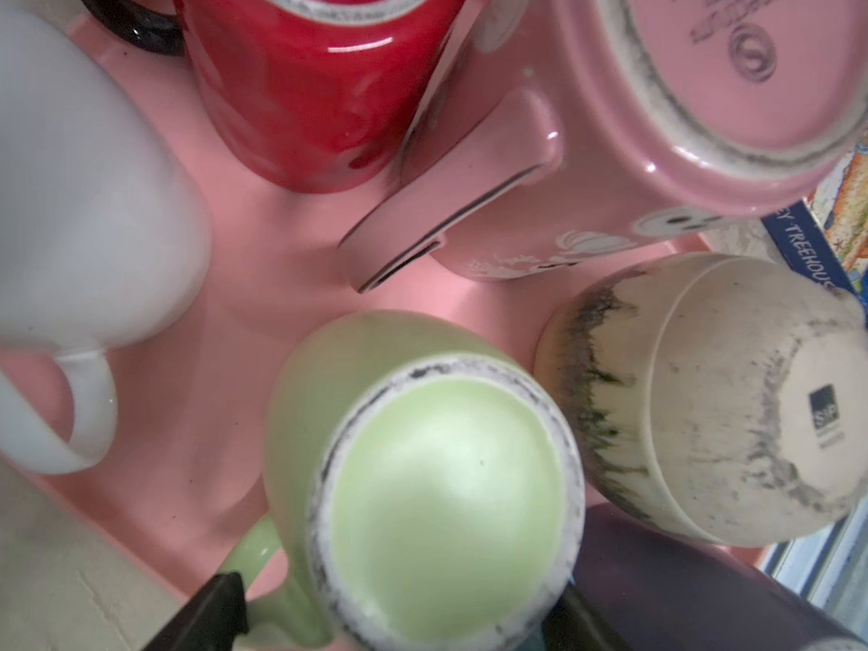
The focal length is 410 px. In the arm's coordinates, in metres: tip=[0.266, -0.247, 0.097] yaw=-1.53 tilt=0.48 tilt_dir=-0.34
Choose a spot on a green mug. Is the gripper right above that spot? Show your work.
Green mug: at (426, 516)
Where the gripper would land: (385, 559)
Error right in the picture ≈ 0.004 m
Error up in the picture ≈ 0.018 m
Picture right, in the arm's axes = (cos(yaw), sin(yaw)) = (cos(-1.53), sin(-1.53)) = (0.041, -0.999)
Picture up, in the arm's axes = (-sin(yaw), cos(yaw)) = (0.999, 0.041)
Move = error right × picture right + error up × picture up = 0.004 × (0.041, -0.999) + 0.018 × (0.999, 0.041) = (0.018, -0.003) m
Target = tip + move = (0.266, -0.247) + (0.018, -0.003) = (0.284, -0.250) m
Length of the move = √(0.018² + (-0.003)²) = 0.018 m
Lined up (within 0.02 m)? 0.018 < 0.02, so yes
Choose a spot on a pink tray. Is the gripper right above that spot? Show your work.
Pink tray: at (173, 496)
Where the gripper would land: (385, 559)
Error right in the picture ≈ -0.070 m
Error up in the picture ≈ -0.014 m, after correcting for the viewing angle (in raw pixels, the point is above the landing spot)
Picture right, in the arm's axes = (cos(yaw), sin(yaw)) = (cos(-1.53), sin(-1.53)) = (0.041, -0.999)
Picture up, in the arm's axes = (-sin(yaw), cos(yaw)) = (0.999, 0.041)
Move = error right × picture right + error up × picture up = -0.070 × (0.041, -0.999) + (-0.014) × (0.999, 0.041) = (-0.017, 0.069) m
Target = tip + move = (0.266, -0.247) + (-0.017, 0.069) = (0.249, -0.178) m
Length of the move = √((-0.017)² + 0.069²) = 0.071 m
Lined up (within 0.02 m)? 0.071 ≥ 0.02, so no
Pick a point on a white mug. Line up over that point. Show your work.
White mug: at (20, 218)
Where the gripper would land: (385, 559)
Error right in the picture ≈ -0.067 m
Error up in the picture ≈ 0.070 m
Picture right, in the arm's axes = (cos(yaw), sin(yaw)) = (cos(-1.53), sin(-1.53)) = (0.041, -0.999)
Picture up, in the arm's axes = (-sin(yaw), cos(yaw)) = (0.999, 0.041)
Move = error right × picture right + error up × picture up = -0.067 × (0.041, -0.999) + 0.070 × (0.999, 0.041) = (0.067, 0.070) m
Target = tip + move = (0.266, -0.247) + (0.067, 0.070) = (0.333, -0.177) m
Length of the move = √(0.067² + 0.070²) = 0.097 m
Lined up before the move (within 0.02 m)? 0.097 ≥ 0.02, so no
